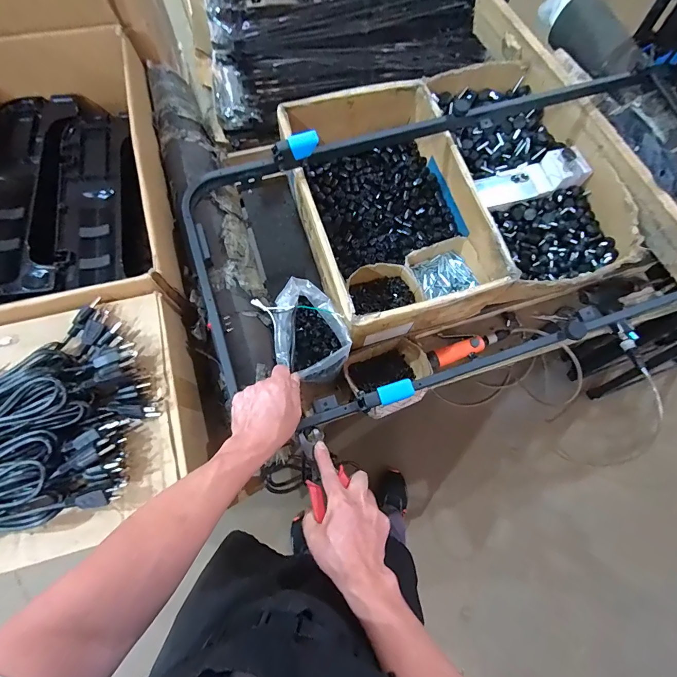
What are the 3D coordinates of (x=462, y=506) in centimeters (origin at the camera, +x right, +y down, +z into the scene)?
(45.9, 62.5, 136.3)

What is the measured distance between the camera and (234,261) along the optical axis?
0.671 m

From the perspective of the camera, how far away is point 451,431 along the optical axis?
1.414 metres

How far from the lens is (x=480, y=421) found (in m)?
1.450

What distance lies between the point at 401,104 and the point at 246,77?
85.4 cm

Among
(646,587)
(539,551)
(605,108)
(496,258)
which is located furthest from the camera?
(539,551)

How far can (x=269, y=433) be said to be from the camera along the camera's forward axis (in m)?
0.500

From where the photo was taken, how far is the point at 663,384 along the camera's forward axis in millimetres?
1529

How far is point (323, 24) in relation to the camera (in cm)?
127.8

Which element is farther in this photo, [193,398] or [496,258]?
[496,258]

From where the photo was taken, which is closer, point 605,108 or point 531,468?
point 605,108

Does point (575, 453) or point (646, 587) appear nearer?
point (646, 587)

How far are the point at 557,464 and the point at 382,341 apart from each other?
119.1 cm

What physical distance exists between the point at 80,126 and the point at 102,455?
0.738 meters

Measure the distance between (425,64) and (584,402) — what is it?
153.8cm

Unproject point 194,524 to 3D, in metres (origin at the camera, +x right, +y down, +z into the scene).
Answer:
(-0.156, 0.202, 0.399)

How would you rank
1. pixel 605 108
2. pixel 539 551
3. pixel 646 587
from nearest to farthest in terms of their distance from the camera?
pixel 605 108
pixel 646 587
pixel 539 551

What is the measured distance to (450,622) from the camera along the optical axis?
4.079ft

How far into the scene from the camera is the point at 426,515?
1360 mm

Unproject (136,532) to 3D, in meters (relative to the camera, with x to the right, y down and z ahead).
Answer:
(-0.204, 0.196, 0.371)

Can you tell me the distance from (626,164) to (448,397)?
0.886 m

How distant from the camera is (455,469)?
1.395m

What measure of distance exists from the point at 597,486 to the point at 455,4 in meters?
1.835
